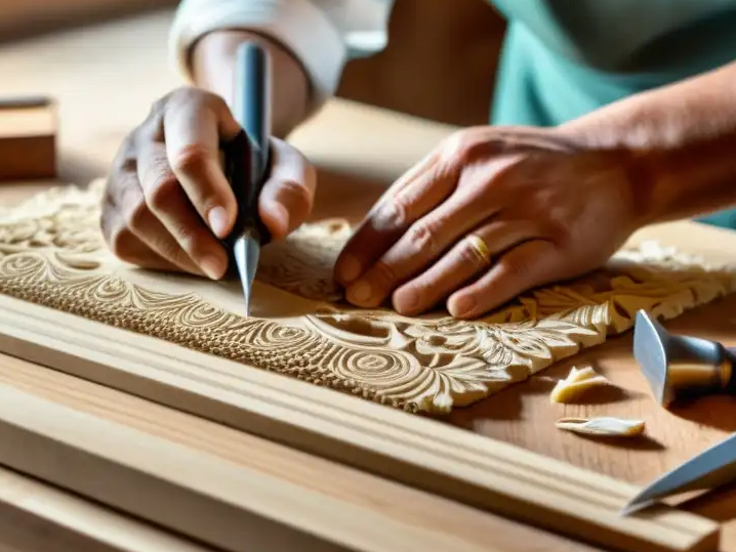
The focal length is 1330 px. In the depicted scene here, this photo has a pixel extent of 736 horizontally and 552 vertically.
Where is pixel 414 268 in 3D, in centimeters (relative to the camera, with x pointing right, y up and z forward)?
(4, 1, 105)

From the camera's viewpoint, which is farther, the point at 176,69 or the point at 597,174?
the point at 176,69

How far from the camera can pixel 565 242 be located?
106cm

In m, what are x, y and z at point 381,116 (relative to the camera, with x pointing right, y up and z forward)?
(0.02, 0.19, 1.55)

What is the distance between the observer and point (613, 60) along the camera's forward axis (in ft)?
5.07

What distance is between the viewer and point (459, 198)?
108cm

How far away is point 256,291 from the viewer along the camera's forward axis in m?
1.04

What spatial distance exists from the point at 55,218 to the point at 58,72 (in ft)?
1.90

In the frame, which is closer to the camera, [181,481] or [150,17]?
[181,481]

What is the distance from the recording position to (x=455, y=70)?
236cm

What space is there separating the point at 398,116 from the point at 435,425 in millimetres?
767

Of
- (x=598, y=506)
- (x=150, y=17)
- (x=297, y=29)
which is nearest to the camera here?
(x=598, y=506)

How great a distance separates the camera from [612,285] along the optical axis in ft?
3.50

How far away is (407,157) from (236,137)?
0.31m

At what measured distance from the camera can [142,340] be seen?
0.95m

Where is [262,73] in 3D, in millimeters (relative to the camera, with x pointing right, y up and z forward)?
(-99, 191, 1254)

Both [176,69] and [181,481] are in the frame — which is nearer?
[181,481]

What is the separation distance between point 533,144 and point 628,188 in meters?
0.09

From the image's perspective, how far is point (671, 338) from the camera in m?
0.91

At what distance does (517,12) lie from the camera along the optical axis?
63.1 inches

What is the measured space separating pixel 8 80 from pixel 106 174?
0.39 m

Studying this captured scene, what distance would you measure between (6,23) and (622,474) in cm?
134

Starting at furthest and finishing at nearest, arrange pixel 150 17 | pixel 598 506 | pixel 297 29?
pixel 150 17 → pixel 297 29 → pixel 598 506
